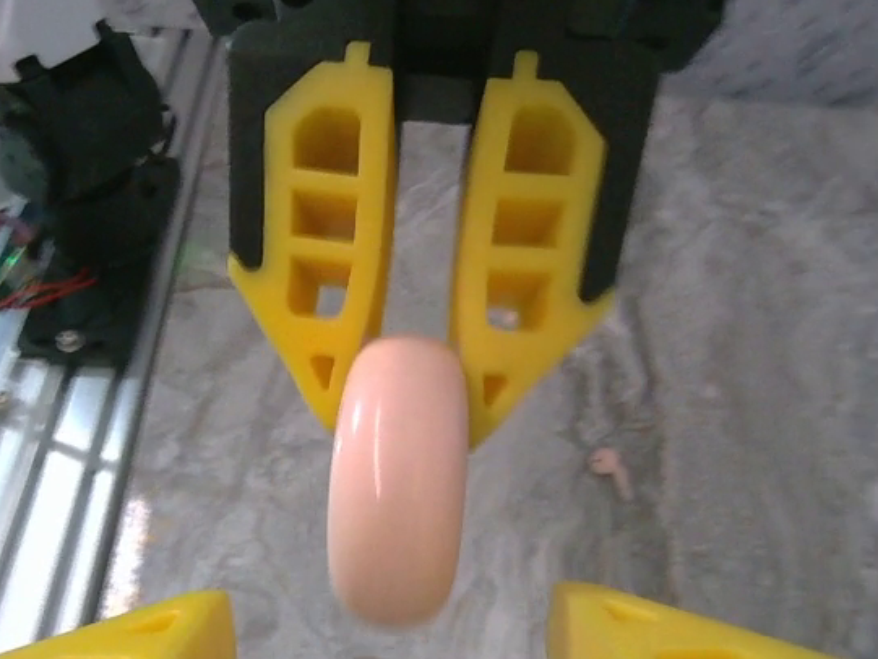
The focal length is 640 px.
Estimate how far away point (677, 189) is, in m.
0.55
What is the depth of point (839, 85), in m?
0.68
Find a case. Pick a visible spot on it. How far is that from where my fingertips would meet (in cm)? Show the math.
Where the fingertips would meet: pixel (390, 617), depth: about 9.3 cm
Case: pixel (398, 482), depth: about 8.5 cm
Forward = object depth - fingertip depth = 8.5 - 9.3 = -0.8 cm
Right of the fingertips: about 0.1 cm
Down from the fingertips: about -2.1 cm
Distance = sqrt(forward^2 + right^2 + down^2) = sqrt((-0.8)^2 + 0.1^2 + (-2.1)^2) = 2.2 cm
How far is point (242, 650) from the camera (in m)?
0.31
